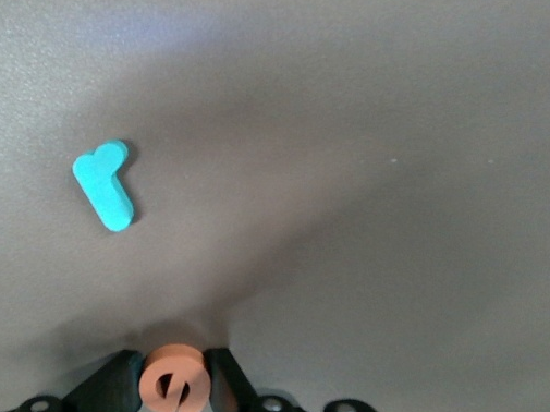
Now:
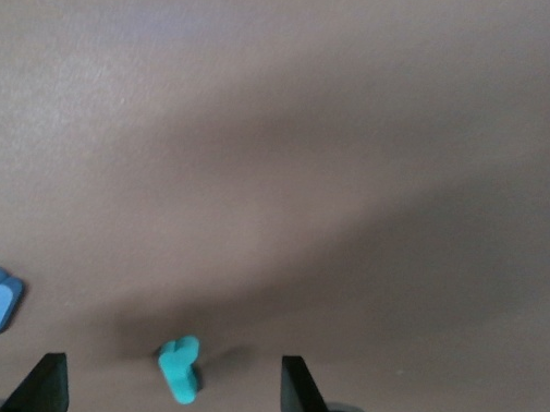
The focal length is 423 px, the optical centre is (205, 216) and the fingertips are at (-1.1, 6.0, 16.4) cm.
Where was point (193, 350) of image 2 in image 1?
[118, 152]
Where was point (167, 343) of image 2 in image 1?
[83, 153]
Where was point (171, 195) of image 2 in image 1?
out of view
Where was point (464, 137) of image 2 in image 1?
out of view
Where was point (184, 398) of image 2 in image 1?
[116, 222]
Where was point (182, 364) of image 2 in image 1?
[105, 171]
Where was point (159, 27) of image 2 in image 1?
out of view
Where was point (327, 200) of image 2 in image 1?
out of view
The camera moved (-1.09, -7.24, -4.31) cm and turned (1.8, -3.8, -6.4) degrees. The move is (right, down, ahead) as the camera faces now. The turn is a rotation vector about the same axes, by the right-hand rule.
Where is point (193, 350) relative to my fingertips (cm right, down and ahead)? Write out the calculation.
Match in image 1: (118, 152)
Lens distortion: small
Without the rotation = (118, 152) rotated by (-1.8, 3.8, 6.4) degrees = (154, 159)
Parallax in y = 159 − 350 = -191 px
Pixels from centre = 159 − 216 = -57 px
Depth = (focal length × move down − pixels from centre × move ahead) / parallax = (423 × (-7.24) − (-57) × (-4.31)) / (-191) = (-3062.52 − 245.67) / (-191) = -3308.19 / (-191) = 17.3 cm
Right of the camera = (x − centre x) × depth / focal length = (193 − 205) × 17.3 / 423 = -0.5 cm
Down from the camera = (y − centre y) × depth / focal length = (350 − 216) × 17.3 / 423 = 5.5 cm
Offset = (right, down, depth) − fingertips = (-0.5, 5.5, 17.3) − (-1.1, 6.0, 16.4) = (0.6, -0.5, 0.9) cm
Between the fingers? maybe
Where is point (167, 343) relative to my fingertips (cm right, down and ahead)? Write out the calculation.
Match in image 1: (83, 153)
Lens distortion: small
Without the rotation = (83, 153) rotated by (-1.8, 3.8, 6.4) degrees = (120, 156)
Parallax in y = 156 − 343 = -187 px
Pixels from centre = 156 − 216 = -60 px
Depth = (focal length × move down − pixels from centre × move ahead) / parallax = (423 × (-7.24) − (-60) × (-4.31)) / (-187) = (-3062.52 − 258.6) / (-187) = -3321.12 / (-187) = 17.8 cm
Right of the camera = (x − centre x) × depth / focal length = (167 − 205) × 17.8 / 423 = -1.6 cm
Down from the camera = (y − centre y) × depth / focal length = (343 − 216) × 17.8 / 423 = 5.3 cm
Offset = (right, down, depth) − fingertips = (-1.6, 5.3, 17.8) − (-1.1, 6.0, 16.4) = (-0.5, -0.7, 1.4) cm
Between the fingers? maybe
